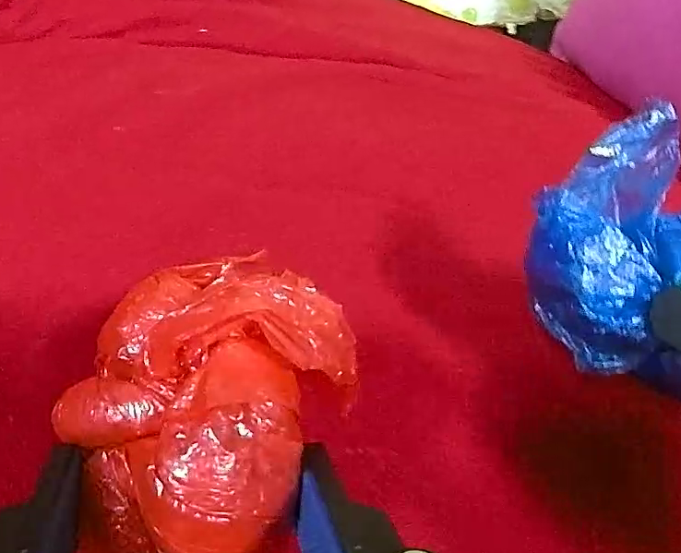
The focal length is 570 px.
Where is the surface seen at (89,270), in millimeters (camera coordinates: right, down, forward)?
(-98, -3, 207)

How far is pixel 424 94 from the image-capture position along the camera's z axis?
0.402 m

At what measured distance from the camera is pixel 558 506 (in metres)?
0.192

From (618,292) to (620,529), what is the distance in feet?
0.309

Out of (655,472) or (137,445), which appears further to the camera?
(655,472)

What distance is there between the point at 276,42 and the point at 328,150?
150 millimetres

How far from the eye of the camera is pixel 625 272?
0.580 feet

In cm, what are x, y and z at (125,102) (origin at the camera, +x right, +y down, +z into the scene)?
(-12.2, -10.5, 30.6)

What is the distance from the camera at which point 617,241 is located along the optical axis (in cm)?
17.8

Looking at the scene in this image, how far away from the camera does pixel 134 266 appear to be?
0.708 feet

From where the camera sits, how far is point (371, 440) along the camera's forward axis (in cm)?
19.1

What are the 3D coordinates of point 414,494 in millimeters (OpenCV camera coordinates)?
(28, 71, 181)

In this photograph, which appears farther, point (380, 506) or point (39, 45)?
point (39, 45)

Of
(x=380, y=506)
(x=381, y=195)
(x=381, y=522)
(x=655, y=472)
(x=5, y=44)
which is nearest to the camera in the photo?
(x=381, y=522)

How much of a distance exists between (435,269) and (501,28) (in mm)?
662

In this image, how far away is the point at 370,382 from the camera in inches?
8.26

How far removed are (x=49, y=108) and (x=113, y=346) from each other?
242 mm

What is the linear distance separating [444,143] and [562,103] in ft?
0.703

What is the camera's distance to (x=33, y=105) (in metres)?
0.283

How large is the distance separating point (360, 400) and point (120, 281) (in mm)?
102

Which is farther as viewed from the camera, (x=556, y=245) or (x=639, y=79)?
(x=639, y=79)

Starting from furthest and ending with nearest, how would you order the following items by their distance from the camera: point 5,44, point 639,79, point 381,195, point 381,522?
point 639,79
point 5,44
point 381,195
point 381,522

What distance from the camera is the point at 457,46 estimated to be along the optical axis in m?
0.530
